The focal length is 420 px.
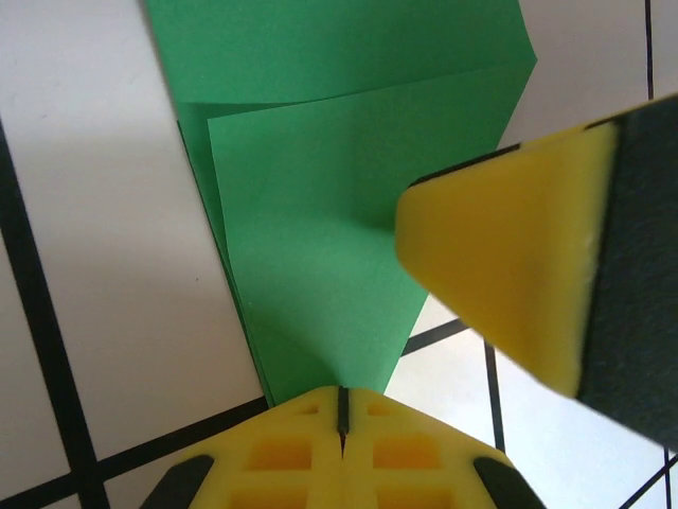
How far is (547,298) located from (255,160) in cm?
5.7

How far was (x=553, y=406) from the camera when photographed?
13.8cm

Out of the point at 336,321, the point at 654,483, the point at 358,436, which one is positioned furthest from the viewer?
the point at 654,483

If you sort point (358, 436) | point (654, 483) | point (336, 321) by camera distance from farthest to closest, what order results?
1. point (654, 483)
2. point (336, 321)
3. point (358, 436)

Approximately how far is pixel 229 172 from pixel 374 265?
0.039m

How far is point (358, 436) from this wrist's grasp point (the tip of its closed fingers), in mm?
24

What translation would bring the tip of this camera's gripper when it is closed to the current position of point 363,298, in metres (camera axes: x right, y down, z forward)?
(0.005, -0.025, 0.004)

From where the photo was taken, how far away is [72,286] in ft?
0.229

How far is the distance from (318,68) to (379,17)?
0.83 inches

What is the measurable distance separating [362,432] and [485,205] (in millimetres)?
43

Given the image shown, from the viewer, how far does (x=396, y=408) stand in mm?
80

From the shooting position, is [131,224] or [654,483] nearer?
[131,224]

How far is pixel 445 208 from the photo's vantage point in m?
0.069

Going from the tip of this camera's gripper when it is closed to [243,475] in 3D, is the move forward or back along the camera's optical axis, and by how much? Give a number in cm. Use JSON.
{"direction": "back", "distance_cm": 3.3}

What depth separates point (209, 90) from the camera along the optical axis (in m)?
0.078

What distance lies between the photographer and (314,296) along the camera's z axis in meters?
0.091

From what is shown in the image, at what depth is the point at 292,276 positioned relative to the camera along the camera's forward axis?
8.8cm

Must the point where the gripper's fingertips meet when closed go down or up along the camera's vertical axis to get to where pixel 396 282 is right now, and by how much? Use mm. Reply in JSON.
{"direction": "up", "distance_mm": 28}

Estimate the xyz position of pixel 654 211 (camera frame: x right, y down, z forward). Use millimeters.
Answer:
(36, -5, 46)

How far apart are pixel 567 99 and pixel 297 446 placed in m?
0.130

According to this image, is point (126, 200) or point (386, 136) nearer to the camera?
point (126, 200)

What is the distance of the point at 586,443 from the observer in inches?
5.88

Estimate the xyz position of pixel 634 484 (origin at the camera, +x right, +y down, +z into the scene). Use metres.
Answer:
(0.120, 0.092, 0.168)

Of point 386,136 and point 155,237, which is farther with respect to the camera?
point 386,136

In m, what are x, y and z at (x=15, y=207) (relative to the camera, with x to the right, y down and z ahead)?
(-0.051, -0.008, 0.065)

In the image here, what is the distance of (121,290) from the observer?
0.073 metres

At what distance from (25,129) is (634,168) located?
0.085 meters
